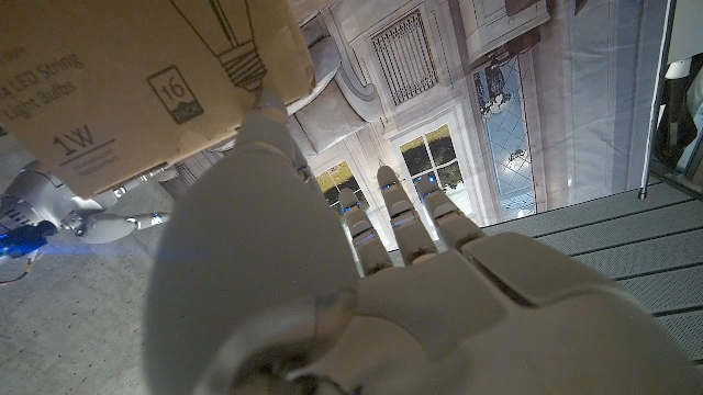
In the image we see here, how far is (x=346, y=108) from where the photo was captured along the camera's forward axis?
2.588ft

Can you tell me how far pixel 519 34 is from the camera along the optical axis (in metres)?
0.679

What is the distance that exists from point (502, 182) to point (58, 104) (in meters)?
1.048

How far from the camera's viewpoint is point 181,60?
0.122 metres

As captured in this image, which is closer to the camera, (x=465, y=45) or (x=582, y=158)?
(x=465, y=45)

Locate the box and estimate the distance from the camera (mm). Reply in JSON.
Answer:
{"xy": [131, 76], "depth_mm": 122}

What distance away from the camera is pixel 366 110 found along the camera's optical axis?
78.8 cm

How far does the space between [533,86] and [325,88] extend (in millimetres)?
630

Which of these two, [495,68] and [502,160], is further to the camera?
[502,160]

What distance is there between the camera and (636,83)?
73.6 cm

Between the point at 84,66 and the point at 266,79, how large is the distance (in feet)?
0.274

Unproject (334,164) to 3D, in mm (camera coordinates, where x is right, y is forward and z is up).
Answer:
(-48, 887, 137)

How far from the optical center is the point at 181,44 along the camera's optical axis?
0.119 metres

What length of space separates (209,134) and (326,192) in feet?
2.622

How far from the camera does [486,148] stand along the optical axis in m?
0.834

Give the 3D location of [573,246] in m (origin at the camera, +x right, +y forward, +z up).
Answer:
(1.579, 1.707, -0.265)

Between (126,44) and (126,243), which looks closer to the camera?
(126,44)

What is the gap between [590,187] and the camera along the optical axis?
90.5cm
